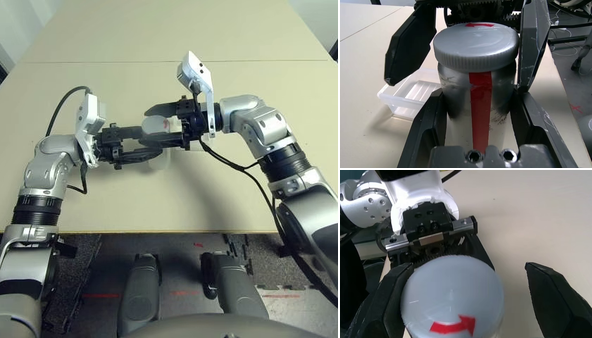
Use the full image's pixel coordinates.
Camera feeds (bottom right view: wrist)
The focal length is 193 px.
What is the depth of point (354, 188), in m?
0.212
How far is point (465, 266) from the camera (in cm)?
10.5
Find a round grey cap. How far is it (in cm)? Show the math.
Location: (453, 298)
Endpoints: (400, 302), (504, 302)
Apparent size = 504 - 400 = 104 px
True size ~ 5.0 cm
Depth = focal length * true size / apparent size = 193 * 5.0 / 104 = 9.3 cm
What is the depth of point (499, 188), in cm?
47.4
